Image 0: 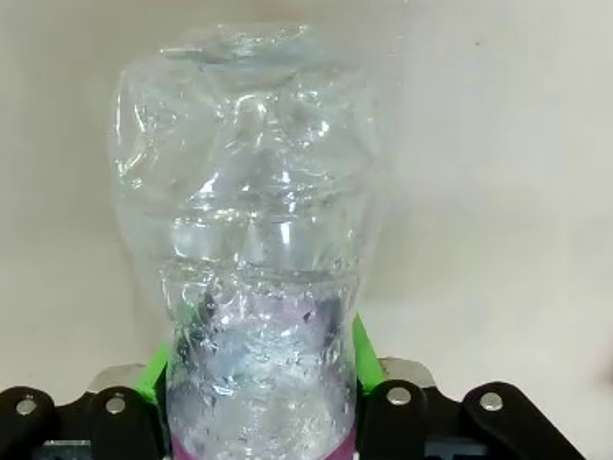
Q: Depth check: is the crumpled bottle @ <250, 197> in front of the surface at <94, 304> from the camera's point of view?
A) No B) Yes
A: B) Yes
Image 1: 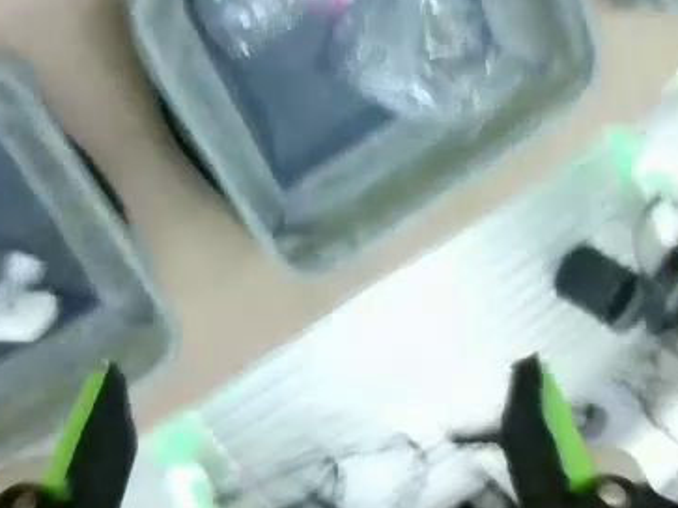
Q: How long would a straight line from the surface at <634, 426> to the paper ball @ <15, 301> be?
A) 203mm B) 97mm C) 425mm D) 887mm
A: D) 887mm
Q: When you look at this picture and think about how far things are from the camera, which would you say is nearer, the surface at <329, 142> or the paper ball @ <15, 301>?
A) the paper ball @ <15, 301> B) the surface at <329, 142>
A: A) the paper ball @ <15, 301>
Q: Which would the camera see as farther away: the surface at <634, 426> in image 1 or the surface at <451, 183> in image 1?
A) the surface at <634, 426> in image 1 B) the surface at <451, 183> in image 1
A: A) the surface at <634, 426> in image 1
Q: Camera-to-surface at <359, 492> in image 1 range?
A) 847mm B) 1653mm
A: A) 847mm
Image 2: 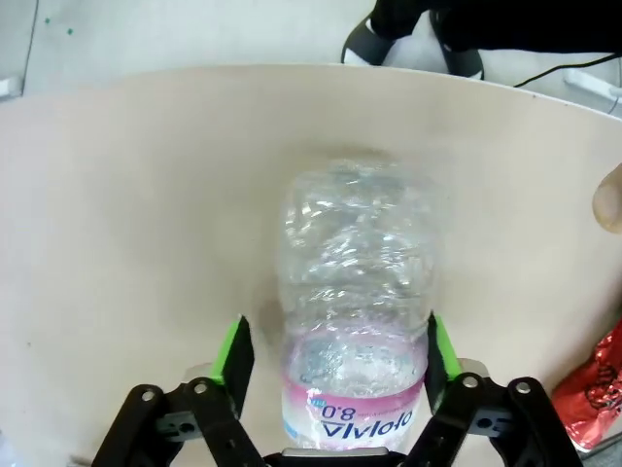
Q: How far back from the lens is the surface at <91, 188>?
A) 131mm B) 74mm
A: A) 131mm
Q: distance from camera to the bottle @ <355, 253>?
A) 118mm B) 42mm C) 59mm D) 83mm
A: A) 118mm
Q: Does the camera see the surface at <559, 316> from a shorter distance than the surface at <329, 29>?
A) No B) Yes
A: B) Yes
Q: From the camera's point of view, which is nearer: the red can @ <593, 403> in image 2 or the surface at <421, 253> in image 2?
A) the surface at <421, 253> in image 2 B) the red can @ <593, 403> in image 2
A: A) the surface at <421, 253> in image 2
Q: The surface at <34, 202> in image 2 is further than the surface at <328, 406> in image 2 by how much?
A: 22mm
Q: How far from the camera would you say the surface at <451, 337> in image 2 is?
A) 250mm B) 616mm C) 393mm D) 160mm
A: D) 160mm
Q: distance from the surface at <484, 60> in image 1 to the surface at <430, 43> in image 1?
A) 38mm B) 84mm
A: B) 84mm
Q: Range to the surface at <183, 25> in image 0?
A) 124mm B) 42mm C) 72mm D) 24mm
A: A) 124mm
